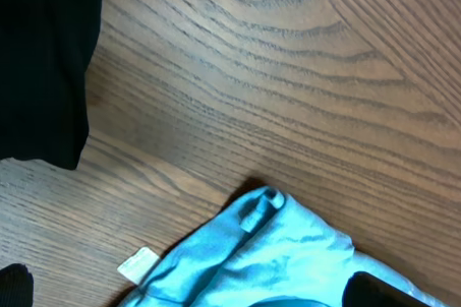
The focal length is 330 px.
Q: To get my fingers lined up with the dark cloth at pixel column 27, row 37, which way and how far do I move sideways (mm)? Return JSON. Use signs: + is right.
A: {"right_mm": -50}
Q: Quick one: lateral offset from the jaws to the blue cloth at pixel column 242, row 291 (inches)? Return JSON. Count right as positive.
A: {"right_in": 1.4}
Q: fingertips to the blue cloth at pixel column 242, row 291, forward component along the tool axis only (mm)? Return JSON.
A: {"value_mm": 87}
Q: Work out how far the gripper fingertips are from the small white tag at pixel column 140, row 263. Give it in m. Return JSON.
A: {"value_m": 0.138}
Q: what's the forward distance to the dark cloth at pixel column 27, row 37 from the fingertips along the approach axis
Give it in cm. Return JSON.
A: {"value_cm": 3.9}
